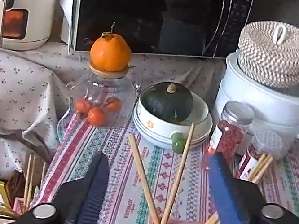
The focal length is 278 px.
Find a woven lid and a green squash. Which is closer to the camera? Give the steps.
Woven lid: pixel (273, 76), depth ≈ 49.7 cm
Green squash: pixel (172, 108), depth ≈ 55.9 cm
Depths: 49.7 < 55.9
Closer to the camera: woven lid
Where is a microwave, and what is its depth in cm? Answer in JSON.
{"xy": [161, 5], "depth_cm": 62.9}
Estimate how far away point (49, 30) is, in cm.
67.4
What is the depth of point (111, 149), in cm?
54.3
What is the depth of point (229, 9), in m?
0.684
